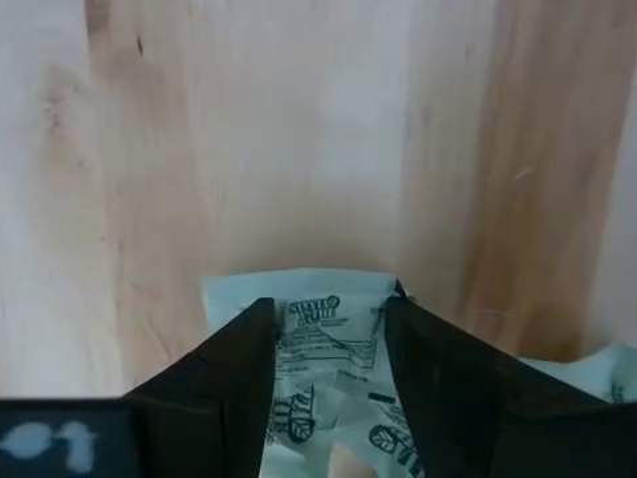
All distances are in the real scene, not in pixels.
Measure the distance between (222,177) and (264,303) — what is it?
0.119 ft

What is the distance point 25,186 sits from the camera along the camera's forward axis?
0.431ft

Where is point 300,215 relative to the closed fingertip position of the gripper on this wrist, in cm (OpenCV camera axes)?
(-0.9, -2.6, 0.1)

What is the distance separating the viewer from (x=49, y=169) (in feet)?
0.418

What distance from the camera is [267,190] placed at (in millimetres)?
111

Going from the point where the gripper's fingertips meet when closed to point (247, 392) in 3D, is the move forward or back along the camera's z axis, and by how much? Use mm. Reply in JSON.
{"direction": "back", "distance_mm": 42}

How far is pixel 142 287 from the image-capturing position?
129 mm

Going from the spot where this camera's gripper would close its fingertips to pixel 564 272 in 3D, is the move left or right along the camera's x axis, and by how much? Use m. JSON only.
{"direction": "right", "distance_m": 0.050}

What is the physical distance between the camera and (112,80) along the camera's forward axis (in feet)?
0.378

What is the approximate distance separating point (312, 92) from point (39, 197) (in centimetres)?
9.4

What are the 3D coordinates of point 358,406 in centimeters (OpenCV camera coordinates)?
(1.0, 4.4, 11.4)

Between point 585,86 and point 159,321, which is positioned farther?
point 159,321

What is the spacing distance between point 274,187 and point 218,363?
0.053 meters

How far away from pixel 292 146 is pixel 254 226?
2.4cm

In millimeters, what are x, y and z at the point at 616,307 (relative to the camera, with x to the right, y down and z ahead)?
(65, 15, 97)

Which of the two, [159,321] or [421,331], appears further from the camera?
[159,321]

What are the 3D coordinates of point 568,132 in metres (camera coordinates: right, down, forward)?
(0.052, -0.022, 0.092)

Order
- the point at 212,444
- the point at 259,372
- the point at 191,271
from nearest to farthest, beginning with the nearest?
1. the point at 212,444
2. the point at 259,372
3. the point at 191,271

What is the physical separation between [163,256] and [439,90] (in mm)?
86

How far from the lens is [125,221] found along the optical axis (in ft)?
0.409

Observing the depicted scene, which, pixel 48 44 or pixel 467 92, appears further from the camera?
pixel 48 44

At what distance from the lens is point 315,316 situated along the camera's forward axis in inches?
4.26

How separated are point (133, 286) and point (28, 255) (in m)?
0.042

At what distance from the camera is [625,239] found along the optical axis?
94 mm

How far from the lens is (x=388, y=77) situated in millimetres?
98

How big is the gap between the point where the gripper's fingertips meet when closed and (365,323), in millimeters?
8

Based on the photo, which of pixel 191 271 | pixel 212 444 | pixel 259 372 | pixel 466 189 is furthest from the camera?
pixel 191 271
